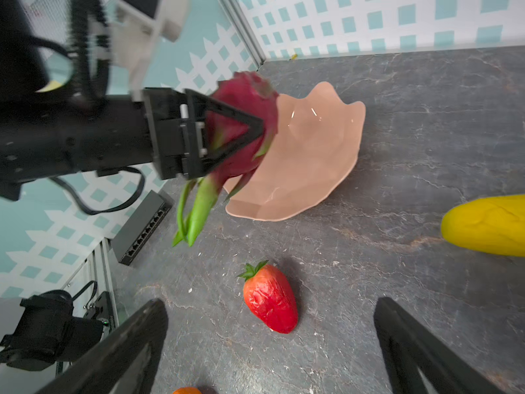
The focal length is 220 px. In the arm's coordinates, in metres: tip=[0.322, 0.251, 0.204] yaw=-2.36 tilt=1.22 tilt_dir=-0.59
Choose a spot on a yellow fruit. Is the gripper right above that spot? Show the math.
Yellow fruit: at (513, 229)
Spot straight below the gripper: (359, 355)
Gap right in the image ≈ 0.150 m
Gap up in the image ≈ 0.066 m
Image right, in the arm's axes = (cos(yaw), sin(yaw)) = (cos(-2.36), sin(-2.36)) = (-0.710, -0.704)
Image up, in the arm's axes = (-sin(yaw), cos(yaw)) = (0.704, -0.710)
Move = gap right × image right + gap up × image up = 0.150 × (-0.710, -0.704) + 0.066 × (0.704, -0.710) = (-0.060, -0.152) m
Goal = tip + move = (0.322, 0.251) + (-0.060, -0.152) = (0.262, 0.099) m
Distance to move = √((-0.060)² + (-0.152)²) = 0.163 m
Lined up (within 0.02 m)? 0.163 ≥ 0.02, so no
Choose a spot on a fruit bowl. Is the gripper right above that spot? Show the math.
Fruit bowl: at (309, 160)
Spot straight below the gripper: (359, 355)
Gap right in the image ≈ -0.012 m
Gap up in the image ≈ 0.257 m
Image right, in the arm's axes = (cos(yaw), sin(yaw)) = (cos(-2.36), sin(-2.36)) = (-0.710, -0.704)
Image up, in the arm's axes = (-sin(yaw), cos(yaw)) = (0.704, -0.710)
Move = gap right × image right + gap up × image up = -0.012 × (-0.710, -0.704) + 0.257 × (0.704, -0.710) = (0.189, -0.174) m
Goal = tip + move = (0.322, 0.251) + (0.189, -0.174) = (0.511, 0.077) m
Distance to move = √(0.189² + (-0.174)²) = 0.257 m
Lined up (within 0.02 m)? 0.257 ≥ 0.02, so no
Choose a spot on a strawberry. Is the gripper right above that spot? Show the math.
Strawberry: at (268, 294)
Spot straight below the gripper: (359, 355)
Gap right in the image ≈ -0.082 m
Gap up in the image ≈ 0.056 m
Image right, in the arm's axes = (cos(yaw), sin(yaw)) = (cos(-2.36), sin(-2.36)) = (-0.710, -0.704)
Image up, in the arm's axes = (-sin(yaw), cos(yaw)) = (0.704, -0.710)
Move = gap right × image right + gap up × image up = -0.082 × (-0.710, -0.704) + 0.056 × (0.704, -0.710) = (0.098, 0.018) m
Goal = tip + move = (0.322, 0.251) + (0.098, 0.018) = (0.420, 0.269) m
Distance to move = √(0.098² + 0.018²) = 0.100 m
Lined up (within 0.02 m)? 0.100 ≥ 0.02, so no
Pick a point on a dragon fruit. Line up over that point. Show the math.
Dragon fruit: at (248, 92)
Spot straight below the gripper: (359, 355)
Gap right in the image ≈ -0.019 m
Gap up in the image ≈ 0.191 m
Image right, in the arm's axes = (cos(yaw), sin(yaw)) = (cos(-2.36), sin(-2.36)) = (-0.710, -0.704)
Image up, in the arm's axes = (-sin(yaw), cos(yaw)) = (0.704, -0.710)
Move = gap right × image right + gap up × image up = -0.019 × (-0.710, -0.704) + 0.191 × (0.704, -0.710) = (0.148, -0.122) m
Goal = tip + move = (0.322, 0.251) + (0.148, -0.122) = (0.470, 0.129) m
Distance to move = √(0.148² + (-0.122)²) = 0.192 m
Lined up to begin with (within 0.02 m)? 0.192 ≥ 0.02, so no
